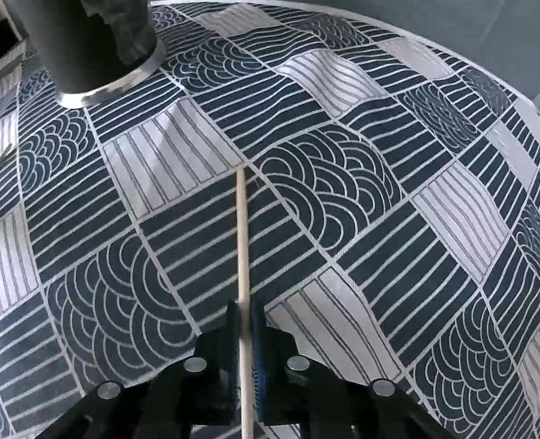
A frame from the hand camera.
Pixel column 195, row 197 lies at a distance from the patterned tablecloth at column 331, row 212 of about 76 mm.
The photo places pixel column 21, row 332 at a depth of 106 mm.
Along the camera's viewing axis, the patterned tablecloth at column 331, row 212 is 153 mm out.
